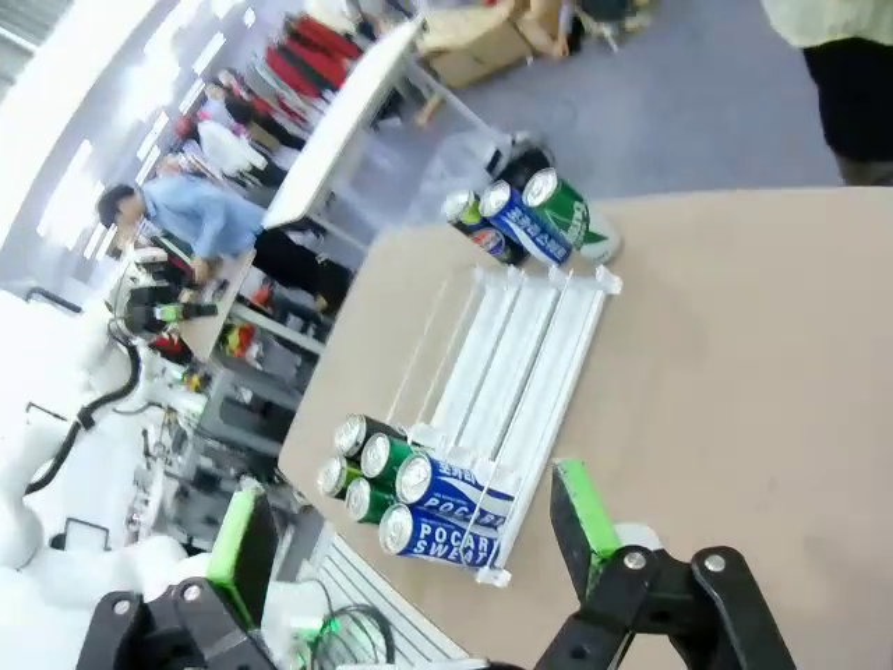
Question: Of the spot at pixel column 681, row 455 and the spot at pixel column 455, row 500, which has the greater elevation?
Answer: The spot at pixel column 455, row 500.

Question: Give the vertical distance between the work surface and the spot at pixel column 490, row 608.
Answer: 0 millimeters.

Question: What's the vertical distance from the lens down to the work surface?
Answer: 451 millimeters.

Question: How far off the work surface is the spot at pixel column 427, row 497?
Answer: 136 millimeters.

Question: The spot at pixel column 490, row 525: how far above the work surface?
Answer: 37 millimeters.

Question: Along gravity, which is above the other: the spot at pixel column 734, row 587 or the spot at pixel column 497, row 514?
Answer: The spot at pixel column 734, row 587.

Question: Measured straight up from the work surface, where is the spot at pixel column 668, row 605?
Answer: 348 millimeters.

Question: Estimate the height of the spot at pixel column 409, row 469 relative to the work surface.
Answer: 143 millimeters.

